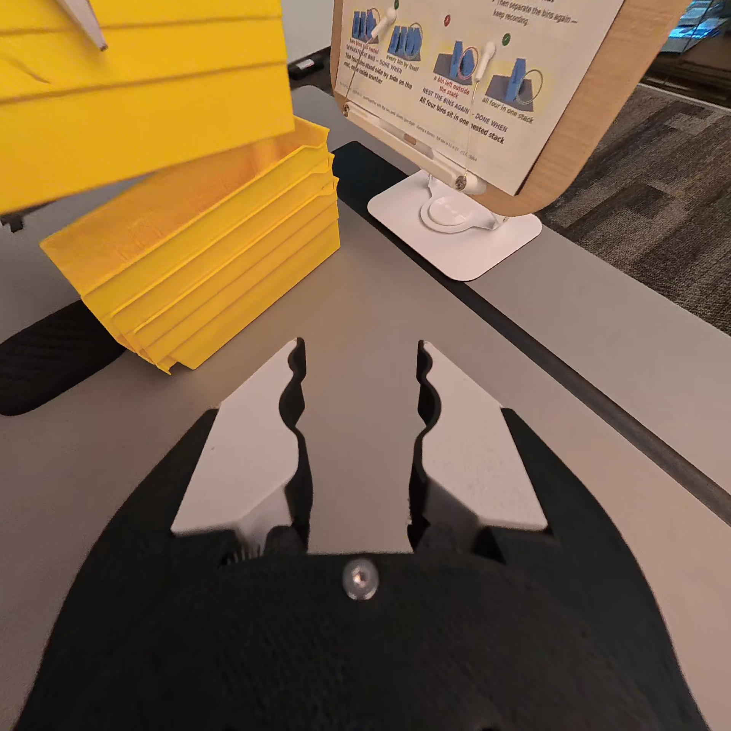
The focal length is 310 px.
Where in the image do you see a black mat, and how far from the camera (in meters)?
(47,355), 0.397 meters

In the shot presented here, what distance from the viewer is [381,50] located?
0.31m

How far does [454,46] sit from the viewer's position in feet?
0.85

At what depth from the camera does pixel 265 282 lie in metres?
0.38

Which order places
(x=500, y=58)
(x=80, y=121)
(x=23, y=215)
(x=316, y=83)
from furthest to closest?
1. (x=316, y=83)
2. (x=23, y=215)
3. (x=500, y=58)
4. (x=80, y=121)

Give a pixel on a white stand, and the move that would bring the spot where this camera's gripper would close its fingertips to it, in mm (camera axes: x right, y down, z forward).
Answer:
(455,245), offset (128, -156, 278)

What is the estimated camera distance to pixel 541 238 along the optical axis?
42.4cm

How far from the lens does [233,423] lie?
0.09 metres

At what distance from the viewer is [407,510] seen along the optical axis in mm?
288

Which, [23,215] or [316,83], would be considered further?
[316,83]

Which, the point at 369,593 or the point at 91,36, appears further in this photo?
the point at 91,36

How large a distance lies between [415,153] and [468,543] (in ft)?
1.14

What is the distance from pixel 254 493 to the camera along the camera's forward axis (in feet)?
0.22

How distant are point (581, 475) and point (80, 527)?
497 millimetres

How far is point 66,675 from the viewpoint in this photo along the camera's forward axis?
0.143ft

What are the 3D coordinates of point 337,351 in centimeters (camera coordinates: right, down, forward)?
(-3.5, -1.7, 37.6)

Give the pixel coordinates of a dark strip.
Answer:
(550, 361)

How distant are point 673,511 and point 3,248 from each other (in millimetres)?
1006

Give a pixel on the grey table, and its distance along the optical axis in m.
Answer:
[376,297], 0.408 m

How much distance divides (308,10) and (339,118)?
2730mm

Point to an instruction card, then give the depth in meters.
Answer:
(455, 79), 0.267 meters

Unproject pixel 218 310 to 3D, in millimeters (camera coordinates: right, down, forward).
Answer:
(-169, -63, 352)
